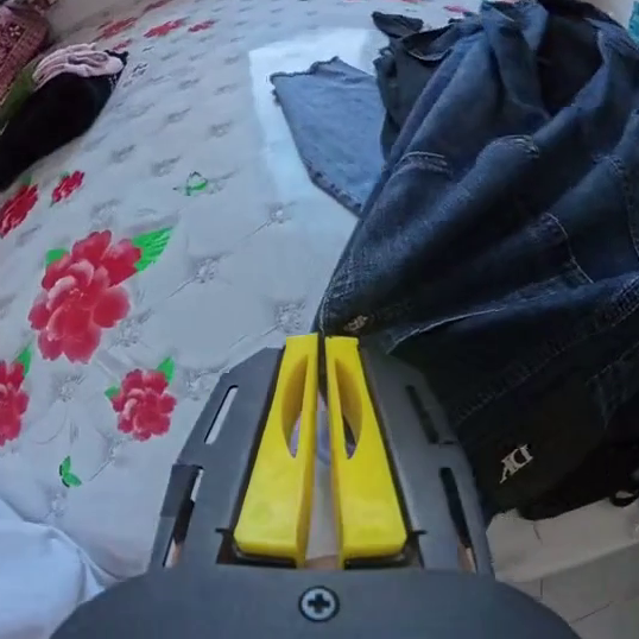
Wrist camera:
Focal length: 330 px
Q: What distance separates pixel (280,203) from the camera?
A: 466 mm
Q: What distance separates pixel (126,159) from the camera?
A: 557 mm
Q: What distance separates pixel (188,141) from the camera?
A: 551 mm
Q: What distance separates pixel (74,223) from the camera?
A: 504 mm
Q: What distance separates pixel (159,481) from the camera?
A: 328 mm
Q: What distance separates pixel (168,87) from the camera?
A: 661 mm
